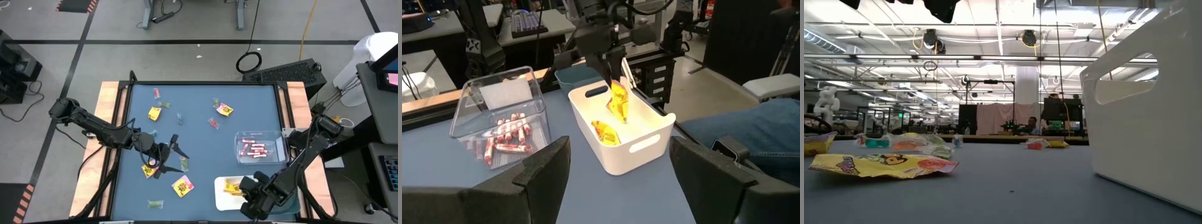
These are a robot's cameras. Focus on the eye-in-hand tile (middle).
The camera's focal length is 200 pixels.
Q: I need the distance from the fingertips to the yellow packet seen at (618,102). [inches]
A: Looks like 10.2 inches.
